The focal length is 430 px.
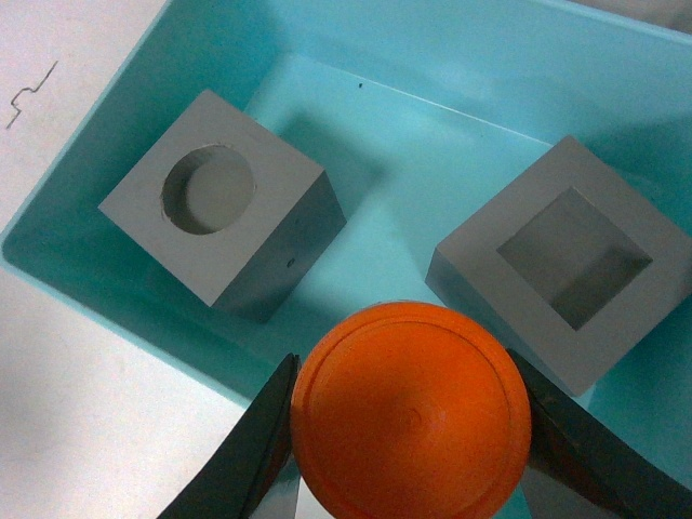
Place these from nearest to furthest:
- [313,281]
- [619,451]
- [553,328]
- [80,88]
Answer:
1. [619,451]
2. [553,328]
3. [313,281]
4. [80,88]

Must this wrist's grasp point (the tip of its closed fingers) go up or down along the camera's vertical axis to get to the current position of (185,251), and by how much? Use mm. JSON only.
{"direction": "up", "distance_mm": 29}

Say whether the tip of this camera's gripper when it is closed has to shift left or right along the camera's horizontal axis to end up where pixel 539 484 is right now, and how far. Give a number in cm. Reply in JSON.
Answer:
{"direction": "right", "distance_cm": 2.7}

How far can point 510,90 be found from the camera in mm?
268

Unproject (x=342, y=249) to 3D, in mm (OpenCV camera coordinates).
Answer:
(-3, -10, 293)

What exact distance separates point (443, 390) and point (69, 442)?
30.3 cm

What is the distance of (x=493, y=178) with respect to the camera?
11.53 inches

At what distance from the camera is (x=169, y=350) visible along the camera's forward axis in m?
0.191

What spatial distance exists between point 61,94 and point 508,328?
406mm

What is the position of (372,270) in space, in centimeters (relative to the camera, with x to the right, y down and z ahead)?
(1.7, 0.4, 28.6)

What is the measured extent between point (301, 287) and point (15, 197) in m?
0.253

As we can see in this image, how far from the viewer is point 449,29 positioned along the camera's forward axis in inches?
9.87

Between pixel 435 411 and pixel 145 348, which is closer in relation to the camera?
pixel 435 411

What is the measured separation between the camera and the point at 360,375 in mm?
84

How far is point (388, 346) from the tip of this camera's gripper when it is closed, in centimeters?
1.7

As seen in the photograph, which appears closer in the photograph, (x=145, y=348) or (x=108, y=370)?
(x=145, y=348)

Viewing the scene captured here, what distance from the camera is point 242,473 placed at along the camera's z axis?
6.5 cm

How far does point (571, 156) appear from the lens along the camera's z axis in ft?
0.683

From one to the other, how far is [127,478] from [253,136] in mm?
230

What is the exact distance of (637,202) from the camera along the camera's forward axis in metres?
0.199

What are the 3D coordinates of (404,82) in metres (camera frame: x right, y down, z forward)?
(0.042, -0.132, 0.311)

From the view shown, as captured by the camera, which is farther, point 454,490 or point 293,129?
point 293,129

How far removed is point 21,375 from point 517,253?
0.338m

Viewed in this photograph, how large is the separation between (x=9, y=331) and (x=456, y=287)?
0.321m

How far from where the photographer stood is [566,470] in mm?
70

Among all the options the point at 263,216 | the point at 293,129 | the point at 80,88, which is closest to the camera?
the point at 263,216

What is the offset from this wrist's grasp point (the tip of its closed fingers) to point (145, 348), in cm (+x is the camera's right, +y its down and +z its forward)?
(-9.6, 1.4, 8.7)
